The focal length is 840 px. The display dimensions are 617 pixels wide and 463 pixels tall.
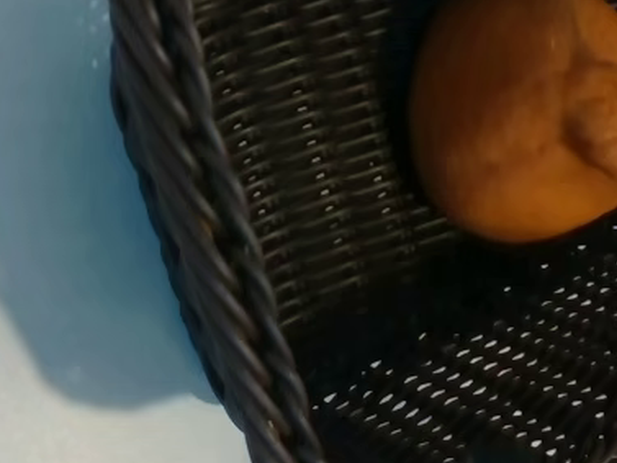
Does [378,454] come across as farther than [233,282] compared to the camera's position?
Yes

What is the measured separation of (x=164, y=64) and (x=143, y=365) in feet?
0.41

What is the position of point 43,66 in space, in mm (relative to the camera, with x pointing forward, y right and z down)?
(235, -74, -46)

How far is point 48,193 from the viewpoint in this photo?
24.2 centimetres

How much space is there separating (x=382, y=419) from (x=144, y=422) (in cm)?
7.6

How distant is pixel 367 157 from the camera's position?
0.926 ft

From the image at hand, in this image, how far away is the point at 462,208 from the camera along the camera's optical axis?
0.28 metres

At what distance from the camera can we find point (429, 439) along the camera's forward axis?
0.853ft

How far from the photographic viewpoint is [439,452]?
254 mm

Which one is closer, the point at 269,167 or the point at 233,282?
the point at 233,282

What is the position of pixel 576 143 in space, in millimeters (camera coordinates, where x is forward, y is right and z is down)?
(253, 80, -26)

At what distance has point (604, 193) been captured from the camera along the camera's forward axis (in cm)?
26.6

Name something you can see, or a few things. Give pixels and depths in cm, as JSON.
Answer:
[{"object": "orange", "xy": [535, 105], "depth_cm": 25.3}]

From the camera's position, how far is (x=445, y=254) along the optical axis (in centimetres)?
30.3

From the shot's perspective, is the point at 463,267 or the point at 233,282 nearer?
the point at 233,282

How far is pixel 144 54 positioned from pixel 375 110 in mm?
124

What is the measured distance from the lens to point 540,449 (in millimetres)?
249

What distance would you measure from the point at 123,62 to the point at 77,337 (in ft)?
0.36
